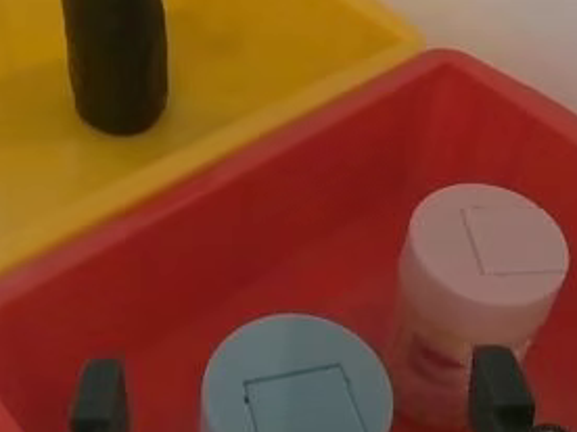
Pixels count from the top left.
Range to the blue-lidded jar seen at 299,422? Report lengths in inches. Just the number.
8.0

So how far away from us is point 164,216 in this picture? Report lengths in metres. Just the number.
0.268

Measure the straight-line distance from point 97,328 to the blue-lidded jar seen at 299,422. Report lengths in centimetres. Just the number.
10.0

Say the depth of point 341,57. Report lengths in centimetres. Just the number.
37.9

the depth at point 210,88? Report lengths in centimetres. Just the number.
41.4

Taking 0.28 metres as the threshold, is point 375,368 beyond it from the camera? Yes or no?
no

